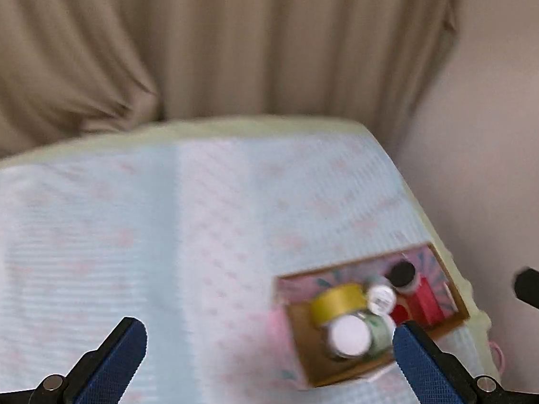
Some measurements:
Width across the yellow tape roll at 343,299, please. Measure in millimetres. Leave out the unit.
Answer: 45
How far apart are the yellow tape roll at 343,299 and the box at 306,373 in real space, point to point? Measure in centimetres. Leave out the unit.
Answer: 13.1
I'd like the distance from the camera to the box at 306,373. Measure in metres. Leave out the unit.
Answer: 0.363
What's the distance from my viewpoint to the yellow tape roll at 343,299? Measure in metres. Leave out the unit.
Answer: 0.439
